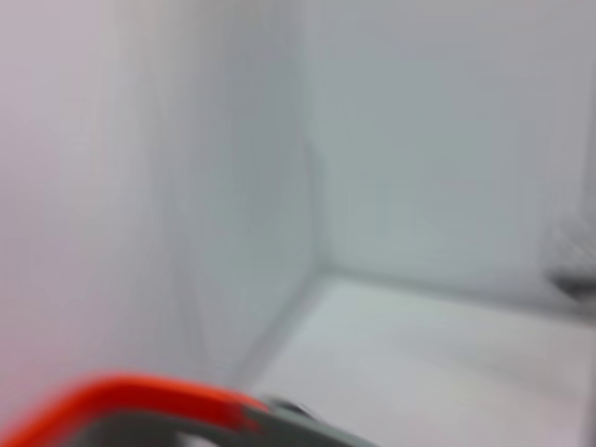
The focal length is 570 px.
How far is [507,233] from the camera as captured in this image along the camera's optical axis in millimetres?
793

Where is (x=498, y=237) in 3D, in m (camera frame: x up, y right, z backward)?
(-0.015, 0.290, -0.800)

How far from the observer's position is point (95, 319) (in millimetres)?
462

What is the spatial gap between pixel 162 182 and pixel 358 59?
383mm

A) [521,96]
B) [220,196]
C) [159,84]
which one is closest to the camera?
[159,84]

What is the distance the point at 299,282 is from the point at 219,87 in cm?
34.0

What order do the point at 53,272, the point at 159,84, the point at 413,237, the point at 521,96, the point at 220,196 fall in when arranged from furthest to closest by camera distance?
the point at 413,237
the point at 521,96
the point at 220,196
the point at 159,84
the point at 53,272

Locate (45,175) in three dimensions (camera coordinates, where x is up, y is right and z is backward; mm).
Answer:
(36, -174, -403)

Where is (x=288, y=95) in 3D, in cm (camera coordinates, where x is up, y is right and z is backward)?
(16.8, -0.5, -72.3)

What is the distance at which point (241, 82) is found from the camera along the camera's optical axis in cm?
62.2

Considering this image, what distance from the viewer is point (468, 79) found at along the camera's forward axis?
0.731m

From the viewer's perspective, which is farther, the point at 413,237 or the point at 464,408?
the point at 413,237

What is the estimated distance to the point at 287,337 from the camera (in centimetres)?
81.7

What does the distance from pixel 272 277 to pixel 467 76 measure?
1.185ft

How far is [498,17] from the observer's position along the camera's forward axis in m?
0.690

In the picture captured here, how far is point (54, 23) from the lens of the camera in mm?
398

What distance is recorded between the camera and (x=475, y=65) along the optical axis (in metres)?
0.721

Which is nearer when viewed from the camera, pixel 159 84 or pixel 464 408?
pixel 159 84

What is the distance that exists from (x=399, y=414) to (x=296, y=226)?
281mm

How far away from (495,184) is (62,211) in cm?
56.8

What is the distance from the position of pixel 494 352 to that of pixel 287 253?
30.6 centimetres

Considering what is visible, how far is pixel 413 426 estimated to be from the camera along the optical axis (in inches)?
25.24

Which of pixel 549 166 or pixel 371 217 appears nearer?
pixel 549 166
